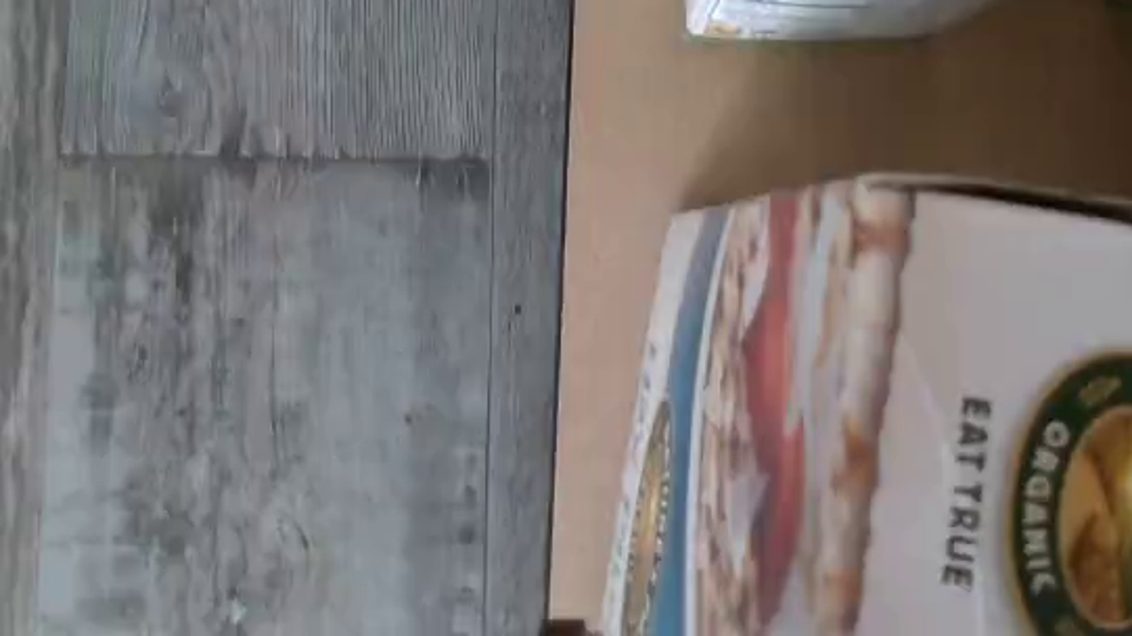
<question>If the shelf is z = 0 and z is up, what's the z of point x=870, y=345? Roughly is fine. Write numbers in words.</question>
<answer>twenty centimetres</answer>
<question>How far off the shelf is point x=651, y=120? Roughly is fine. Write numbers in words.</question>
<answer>zero centimetres</answer>
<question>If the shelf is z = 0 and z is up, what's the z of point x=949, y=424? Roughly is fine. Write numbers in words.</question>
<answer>twenty centimetres</answer>
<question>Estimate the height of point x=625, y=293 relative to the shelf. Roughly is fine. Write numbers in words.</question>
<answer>zero centimetres</answer>
